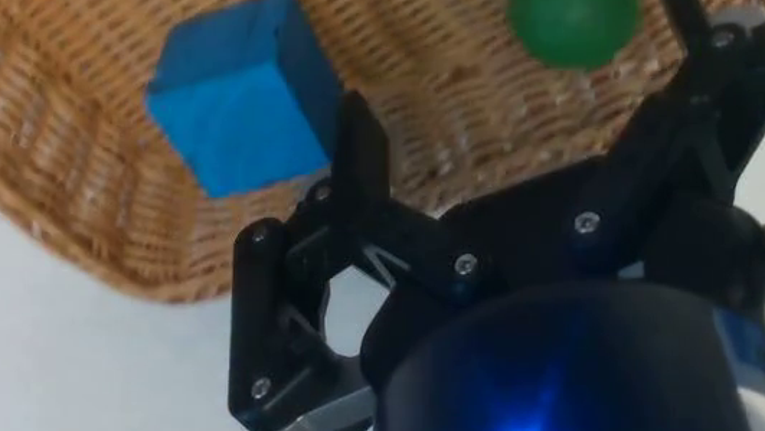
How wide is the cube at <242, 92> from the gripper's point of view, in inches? The cube at <242, 92>: about 2.7 inches.
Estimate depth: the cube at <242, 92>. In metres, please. The cube at <242, 92> sits about 0.291 metres away.
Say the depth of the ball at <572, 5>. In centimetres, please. Around 29.3 centimetres.
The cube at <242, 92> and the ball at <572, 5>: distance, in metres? They're about 0.114 metres apart.
